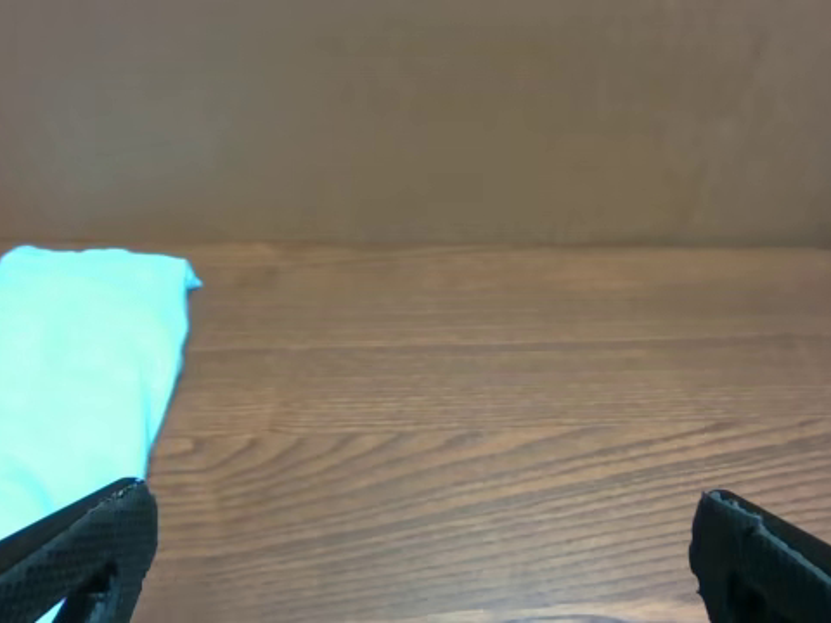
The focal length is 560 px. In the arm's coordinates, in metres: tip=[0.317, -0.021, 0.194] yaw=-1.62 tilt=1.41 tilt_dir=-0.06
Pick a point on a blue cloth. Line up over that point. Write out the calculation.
Blue cloth: at (25, 378)
Going straight down, the gripper lands: below the image
Error right in the image ≈ -0.253 m
Error up in the image ≈ 0.219 m
Image right, in the arm's axes = (cos(yaw), sin(yaw)) = (cos(-1.62), sin(-1.62)) = (-0.049, -0.999)
Image up, in the arm's axes = (-sin(yaw), cos(yaw)) = (0.999, -0.049)
Move = error right × image right + error up × image up = -0.253 × (-0.049, -0.999) + 0.219 × (0.999, -0.049) = (0.231, 0.242) m
New position = tip + move = (0.317, -0.021) + (0.231, 0.242) = (0.548, 0.221) m
Length of the move = √(0.231² + 0.242²) = 0.335 m
Lined up before moving (within 0.02 m)? 0.335 ≥ 0.02, so no
